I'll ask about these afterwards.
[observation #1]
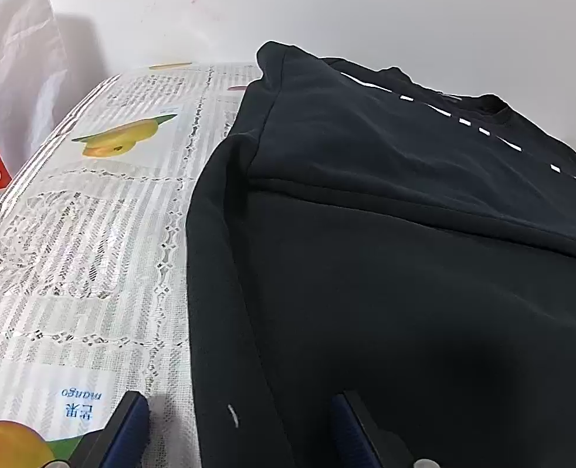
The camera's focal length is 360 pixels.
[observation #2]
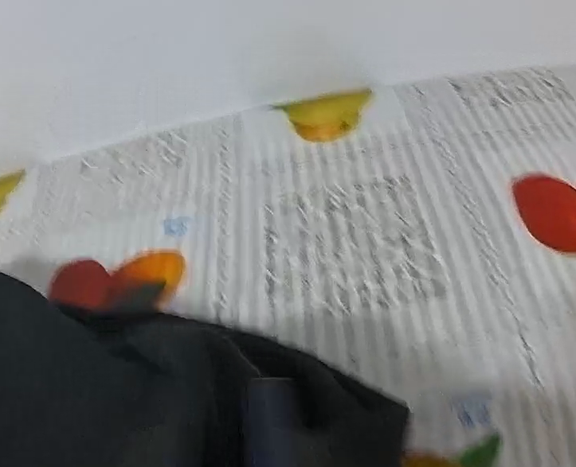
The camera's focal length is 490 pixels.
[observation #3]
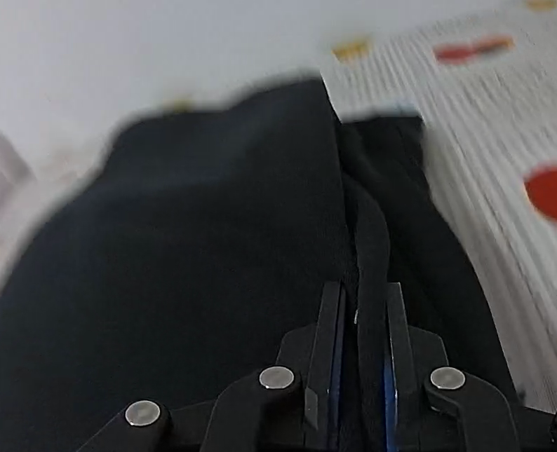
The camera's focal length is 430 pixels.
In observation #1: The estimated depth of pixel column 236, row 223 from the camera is 0.167 metres.
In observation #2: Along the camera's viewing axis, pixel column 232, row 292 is 0.222 metres out.
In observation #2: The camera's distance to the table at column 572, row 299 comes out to 0.182 metres.
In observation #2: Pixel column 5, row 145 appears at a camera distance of 0.328 metres.
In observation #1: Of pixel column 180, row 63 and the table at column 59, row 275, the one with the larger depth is pixel column 180, row 63.
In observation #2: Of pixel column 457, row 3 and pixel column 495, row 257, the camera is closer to pixel column 495, row 257.
